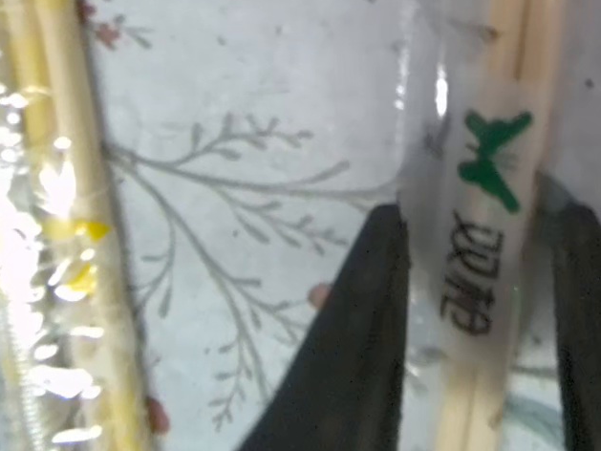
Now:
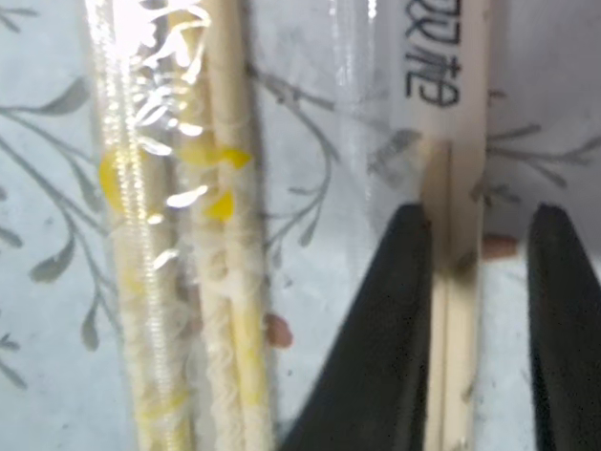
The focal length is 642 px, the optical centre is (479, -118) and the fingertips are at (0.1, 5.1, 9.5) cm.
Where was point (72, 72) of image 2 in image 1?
out of view
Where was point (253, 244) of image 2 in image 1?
[121, 319]
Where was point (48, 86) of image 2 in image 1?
out of view
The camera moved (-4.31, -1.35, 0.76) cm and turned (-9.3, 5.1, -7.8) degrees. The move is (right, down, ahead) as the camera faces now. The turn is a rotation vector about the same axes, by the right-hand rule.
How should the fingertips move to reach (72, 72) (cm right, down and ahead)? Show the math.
Match in image 1: out of view, so can't triangulate
Depth: about 10.0 cm
Right of the camera: about -6.4 cm
Down from the camera: about 2.8 cm
From the fingertips = (right, down, depth) - fingertips = (-6.4, 2.8, 10.0) - (0.1, 5.1, 9.5) = (-6.5, -2.3, 0.5) cm
Between the fingers? no
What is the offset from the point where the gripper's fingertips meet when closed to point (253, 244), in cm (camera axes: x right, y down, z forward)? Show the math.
Match in image 1: (121, 319)
Lens distortion: small
With the camera's turn undone = (121, 319) rotated by (9.3, -5.1, 7.8) degrees = (29, 148)
Shift in x = 29 - 253 = -224 px
Pixels from centre = 29 - 479 = -450 px
Depth = (focal length * move right - pixels from centre * move ahead) / shift = (642 * (-4.31) - (-450) * 0.76) / (-224) = (-2767.02 - (-342)) / (-224) = -2425.02 / (-224) = 10.8 cm
Right of the camera: about -3.8 cm
Down from the camera: about 5.7 cm
From the fingertips = (right, down, depth) - fingertips = (-3.8, 5.7, 10.8) - (0.1, 5.1, 9.5) = (-3.9, 0.6, 1.3) cm
Between the fingers? maybe
